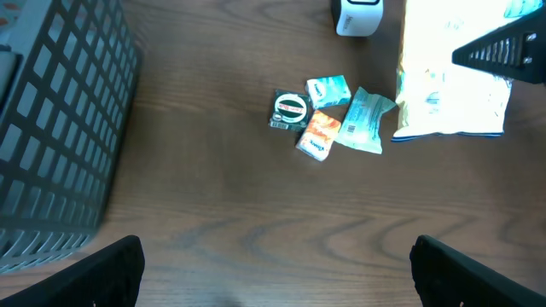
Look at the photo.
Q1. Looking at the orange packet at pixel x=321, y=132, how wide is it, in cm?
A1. Approximately 4.9 cm.

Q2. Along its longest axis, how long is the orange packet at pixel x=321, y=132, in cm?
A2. Approximately 7.5 cm.

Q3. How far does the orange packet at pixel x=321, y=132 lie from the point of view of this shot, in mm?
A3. Approximately 465 mm.

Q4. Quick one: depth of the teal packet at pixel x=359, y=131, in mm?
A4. Approximately 474 mm.

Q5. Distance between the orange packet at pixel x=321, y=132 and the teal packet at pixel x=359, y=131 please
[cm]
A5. Approximately 6.8 cm.

